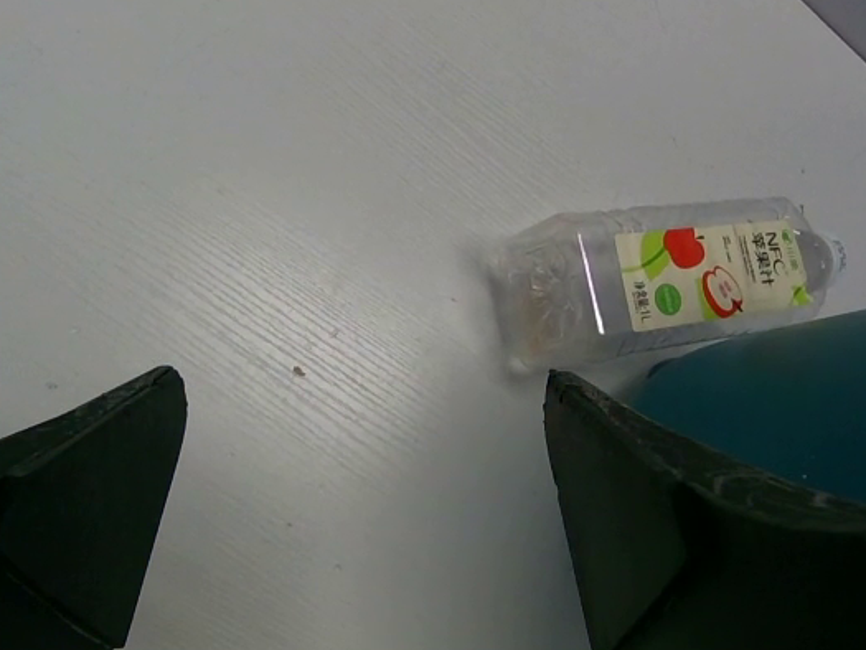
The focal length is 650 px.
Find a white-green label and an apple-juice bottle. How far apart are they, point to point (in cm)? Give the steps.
White-green label: pixel (685, 276), depth ≈ 33.6 cm
Apple-juice bottle: pixel (593, 287), depth ≈ 32.4 cm
Difference across the image ≈ 5.3 cm
Depth difference = 33.6 − 32.4 = 1.2 cm
Total distance = √(difference across the image² + depth difference²) = √(5.3² + 1.2²) = 5.4 cm
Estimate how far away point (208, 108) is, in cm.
35.3
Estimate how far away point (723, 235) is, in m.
0.35
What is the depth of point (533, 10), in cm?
43.5
